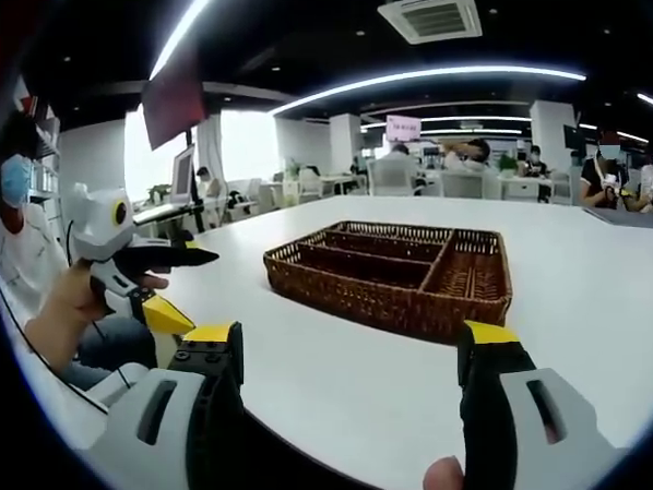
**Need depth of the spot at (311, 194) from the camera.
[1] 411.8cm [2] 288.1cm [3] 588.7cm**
1

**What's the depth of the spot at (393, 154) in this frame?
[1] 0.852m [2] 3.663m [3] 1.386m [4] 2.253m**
4

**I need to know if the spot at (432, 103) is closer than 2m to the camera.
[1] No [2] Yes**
1

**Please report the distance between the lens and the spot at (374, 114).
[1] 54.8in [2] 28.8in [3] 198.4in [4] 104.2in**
3

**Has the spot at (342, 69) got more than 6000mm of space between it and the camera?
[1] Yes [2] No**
2

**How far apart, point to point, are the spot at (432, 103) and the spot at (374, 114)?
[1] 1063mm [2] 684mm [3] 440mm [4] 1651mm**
4

